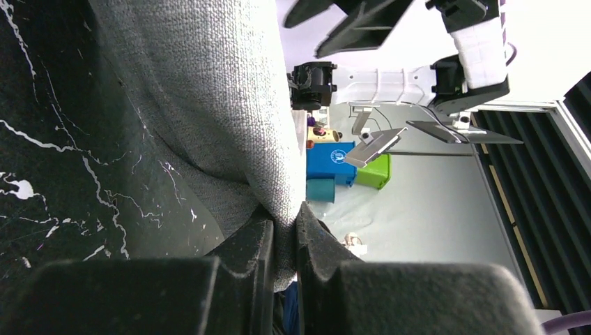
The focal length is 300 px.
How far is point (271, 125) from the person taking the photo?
10.1 cm

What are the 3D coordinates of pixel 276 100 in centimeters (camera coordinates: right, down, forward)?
(-0.5, -2.3, 10.0)

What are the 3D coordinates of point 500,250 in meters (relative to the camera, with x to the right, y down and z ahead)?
(2.034, 0.772, 2.884)

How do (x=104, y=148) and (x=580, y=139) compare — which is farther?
(x=580, y=139)

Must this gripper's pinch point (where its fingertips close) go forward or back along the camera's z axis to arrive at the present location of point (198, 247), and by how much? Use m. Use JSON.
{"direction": "forward", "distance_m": 0.121}

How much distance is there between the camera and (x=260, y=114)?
0.10 meters

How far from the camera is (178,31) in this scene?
0.271 ft

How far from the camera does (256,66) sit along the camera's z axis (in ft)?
0.30

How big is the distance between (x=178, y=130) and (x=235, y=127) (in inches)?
0.98

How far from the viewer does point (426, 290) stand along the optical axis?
32 millimetres

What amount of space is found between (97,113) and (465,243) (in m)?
3.39

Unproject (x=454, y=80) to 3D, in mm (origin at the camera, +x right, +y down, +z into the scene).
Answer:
(299, -163, 544)

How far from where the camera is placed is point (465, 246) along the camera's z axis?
114.20 inches

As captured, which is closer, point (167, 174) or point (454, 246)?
point (167, 174)

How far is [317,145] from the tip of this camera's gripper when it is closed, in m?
2.97

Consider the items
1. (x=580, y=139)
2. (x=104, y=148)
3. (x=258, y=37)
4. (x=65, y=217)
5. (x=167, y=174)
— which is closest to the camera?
(x=258, y=37)

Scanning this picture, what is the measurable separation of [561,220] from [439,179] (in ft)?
3.44

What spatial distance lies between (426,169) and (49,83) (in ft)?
11.70

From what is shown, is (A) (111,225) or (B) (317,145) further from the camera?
(B) (317,145)

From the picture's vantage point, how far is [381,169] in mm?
3101

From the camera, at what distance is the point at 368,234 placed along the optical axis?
295.6 centimetres

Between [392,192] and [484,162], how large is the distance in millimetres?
1116

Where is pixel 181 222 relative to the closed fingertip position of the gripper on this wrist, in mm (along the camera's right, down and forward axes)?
(-81, 23, 81)

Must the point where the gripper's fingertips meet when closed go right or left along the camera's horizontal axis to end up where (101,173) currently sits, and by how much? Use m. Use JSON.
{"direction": "left", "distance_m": 0.082}

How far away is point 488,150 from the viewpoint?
10.580 ft

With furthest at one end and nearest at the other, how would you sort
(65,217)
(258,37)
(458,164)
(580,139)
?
1. (458,164)
2. (580,139)
3. (65,217)
4. (258,37)

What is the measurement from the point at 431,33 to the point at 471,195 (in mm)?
2908
